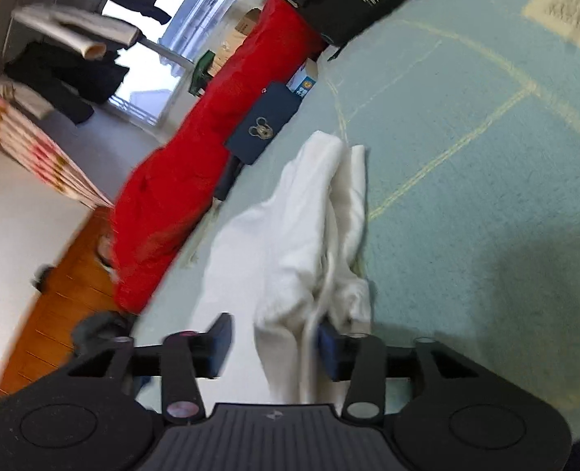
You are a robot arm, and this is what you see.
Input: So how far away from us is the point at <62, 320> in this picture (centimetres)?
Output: Around 116.6 cm.
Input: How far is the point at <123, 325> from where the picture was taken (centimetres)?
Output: 113.0 cm, roughly.
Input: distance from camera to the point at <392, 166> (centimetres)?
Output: Looks like 20.4 cm.
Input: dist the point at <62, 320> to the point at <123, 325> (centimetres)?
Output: Around 42.0 cm.
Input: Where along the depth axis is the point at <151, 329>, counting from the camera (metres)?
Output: Close to 0.724 m.
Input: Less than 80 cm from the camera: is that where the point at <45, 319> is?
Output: no
